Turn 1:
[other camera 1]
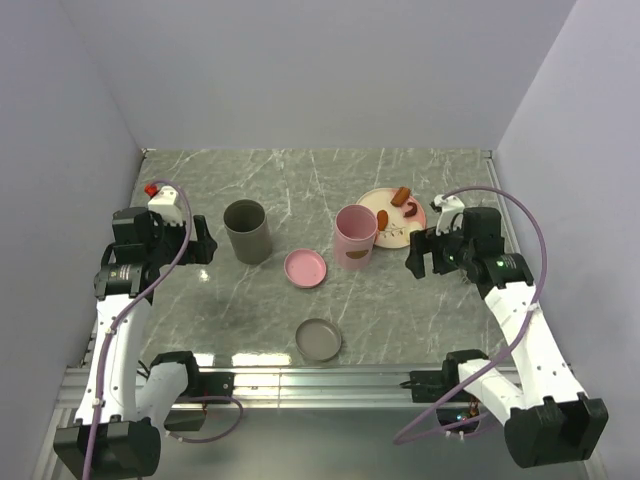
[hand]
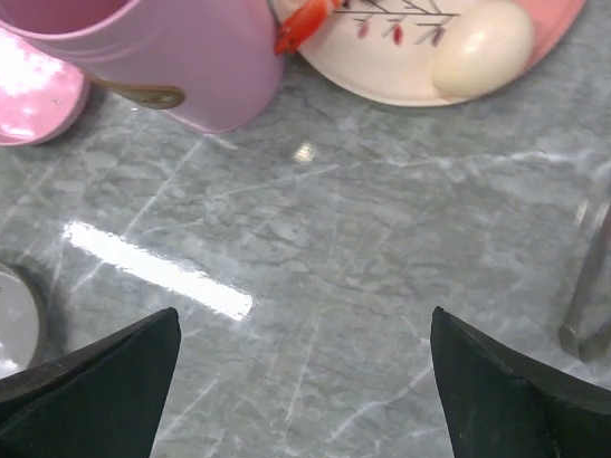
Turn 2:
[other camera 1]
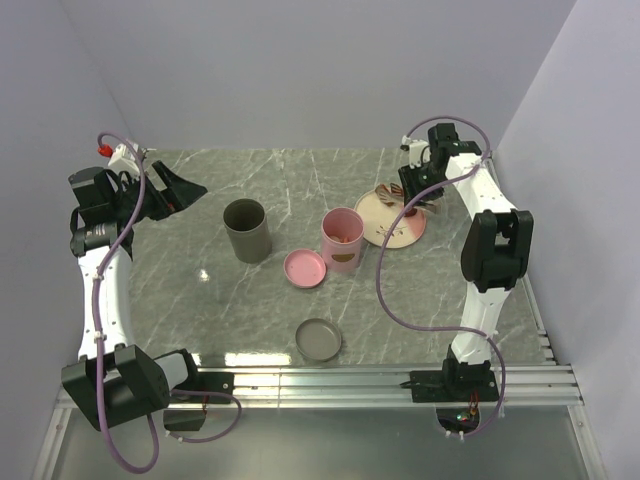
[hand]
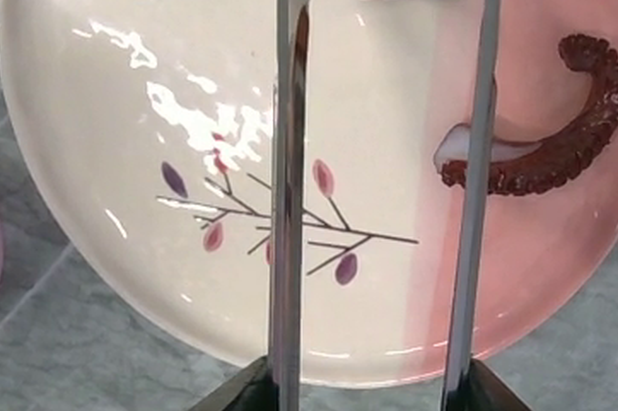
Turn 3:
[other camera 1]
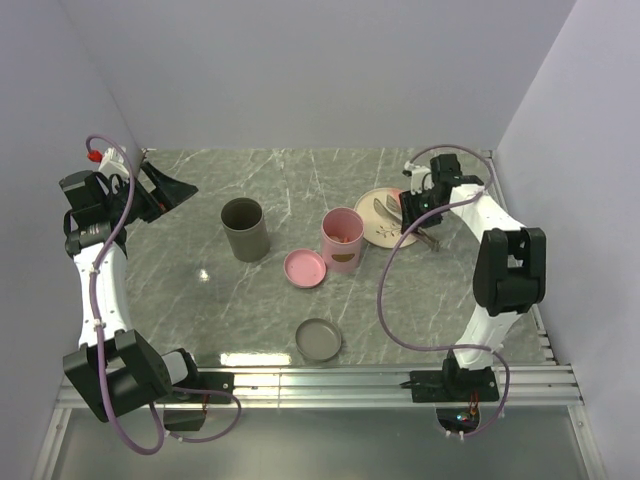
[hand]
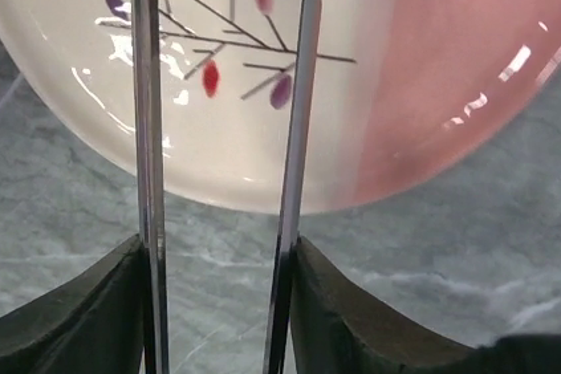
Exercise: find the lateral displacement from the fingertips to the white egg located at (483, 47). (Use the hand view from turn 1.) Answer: right: 9.9 centimeters
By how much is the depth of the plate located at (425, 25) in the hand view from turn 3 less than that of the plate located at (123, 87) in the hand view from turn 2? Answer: 5.3 centimeters
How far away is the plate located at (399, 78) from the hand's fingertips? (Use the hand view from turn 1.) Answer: 20.8 centimeters
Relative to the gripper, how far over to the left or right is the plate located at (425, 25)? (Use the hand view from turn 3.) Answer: right: 6.6 centimeters
